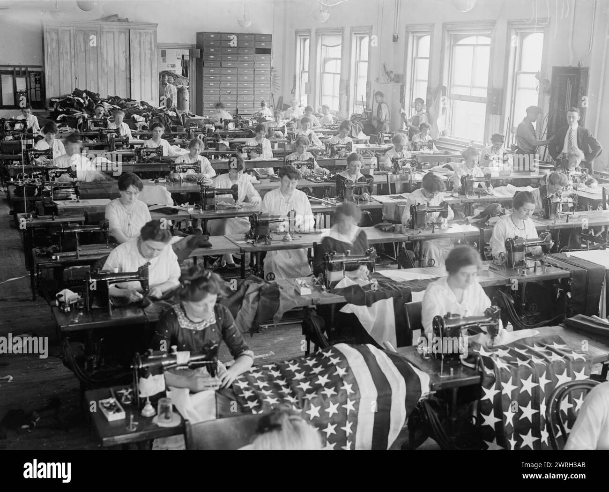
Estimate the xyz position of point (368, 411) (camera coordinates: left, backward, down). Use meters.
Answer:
(-0.30, -3.37, 0.78)

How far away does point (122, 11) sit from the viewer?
18.5 metres

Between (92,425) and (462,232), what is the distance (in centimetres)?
430

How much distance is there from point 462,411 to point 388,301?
1152 mm

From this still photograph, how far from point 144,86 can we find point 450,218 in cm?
1317

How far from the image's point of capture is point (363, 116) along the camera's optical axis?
16.3 meters

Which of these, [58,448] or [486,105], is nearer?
[58,448]

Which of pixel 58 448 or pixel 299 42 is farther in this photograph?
pixel 299 42

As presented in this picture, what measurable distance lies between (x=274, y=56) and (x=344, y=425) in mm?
18662

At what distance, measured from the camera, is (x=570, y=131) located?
10070 mm

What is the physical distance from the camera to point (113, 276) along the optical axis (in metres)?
4.27

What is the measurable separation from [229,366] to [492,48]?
10.2 m

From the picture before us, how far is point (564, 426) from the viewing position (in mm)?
3285

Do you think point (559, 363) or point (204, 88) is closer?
point (559, 363)

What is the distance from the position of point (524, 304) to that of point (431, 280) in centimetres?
100

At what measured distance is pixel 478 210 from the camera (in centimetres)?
856

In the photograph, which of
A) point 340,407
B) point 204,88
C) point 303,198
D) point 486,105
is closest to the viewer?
point 340,407

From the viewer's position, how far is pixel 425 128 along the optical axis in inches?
474

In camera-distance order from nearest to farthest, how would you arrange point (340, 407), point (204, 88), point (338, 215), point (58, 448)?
point (340, 407) → point (58, 448) → point (338, 215) → point (204, 88)

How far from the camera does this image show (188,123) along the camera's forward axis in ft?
49.4

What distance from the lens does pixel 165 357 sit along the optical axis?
3186 millimetres

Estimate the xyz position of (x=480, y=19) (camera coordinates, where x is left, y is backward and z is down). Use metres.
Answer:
(-3.07, -12.43, -3.93)

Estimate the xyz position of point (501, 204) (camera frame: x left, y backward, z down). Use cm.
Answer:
(-227, -825, -48)
